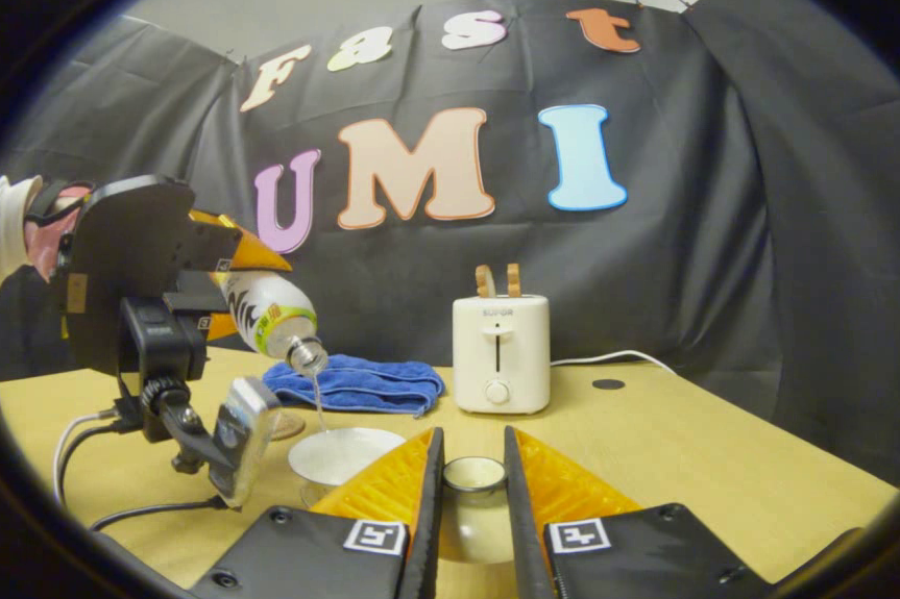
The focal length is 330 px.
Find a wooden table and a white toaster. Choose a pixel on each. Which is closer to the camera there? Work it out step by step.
Wooden table: at (706, 476), depth: about 20.4 cm
White toaster: at (501, 352), depth: about 42.5 cm
Comparison: 20.4 < 42.5
Answer: wooden table
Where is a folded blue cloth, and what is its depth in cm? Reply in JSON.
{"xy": [357, 383], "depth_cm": 47.2}
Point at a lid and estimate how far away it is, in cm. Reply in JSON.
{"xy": [473, 507], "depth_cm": 10.2}
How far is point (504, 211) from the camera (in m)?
0.760
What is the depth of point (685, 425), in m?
0.324
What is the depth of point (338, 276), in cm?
84.3
